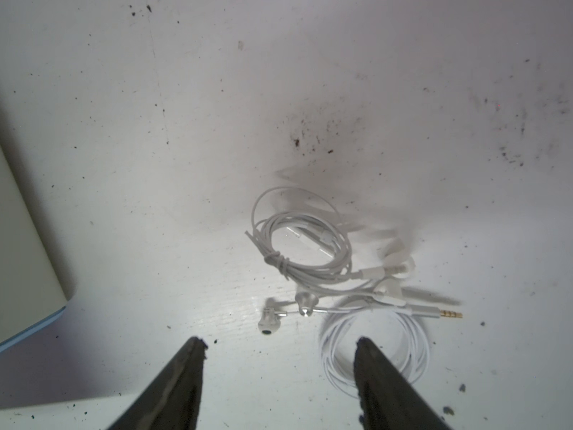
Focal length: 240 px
Depth estimate for point (322, 299), please. -> 163 millimeters
Need depth of point (259, 302) from the camera. -> 170 millimeters
please estimate depth for point (479, 82) -> 132 millimeters
What depth would a depth sensor at the camera report for point (18, 270)? -> 159 millimeters
Depth check: which is nearer the camera, point (22, 133) or point (513, 128)? -> point (513, 128)
Report the depth value at point (219, 247). -> 167 millimeters
Determine the distance from point (322, 299) to point (18, 270). -> 212 millimeters
